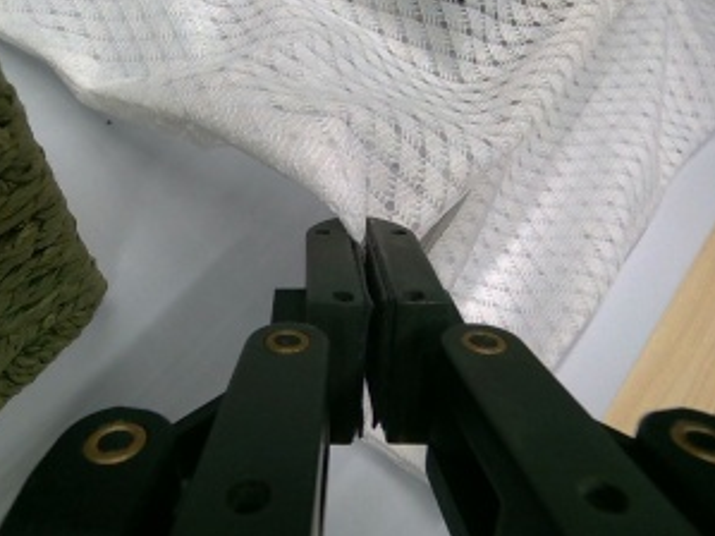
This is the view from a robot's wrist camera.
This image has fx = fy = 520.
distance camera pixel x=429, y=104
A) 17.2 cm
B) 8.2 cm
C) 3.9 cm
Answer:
A) 17.2 cm
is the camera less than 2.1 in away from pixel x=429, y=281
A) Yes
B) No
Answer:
B) No
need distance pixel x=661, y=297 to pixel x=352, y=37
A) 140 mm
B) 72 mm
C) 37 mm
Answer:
A) 140 mm
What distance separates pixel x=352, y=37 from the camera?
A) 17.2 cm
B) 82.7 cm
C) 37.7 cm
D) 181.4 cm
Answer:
A) 17.2 cm
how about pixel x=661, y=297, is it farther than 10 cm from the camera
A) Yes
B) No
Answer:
A) Yes
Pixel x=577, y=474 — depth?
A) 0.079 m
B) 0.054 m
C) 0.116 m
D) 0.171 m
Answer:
B) 0.054 m
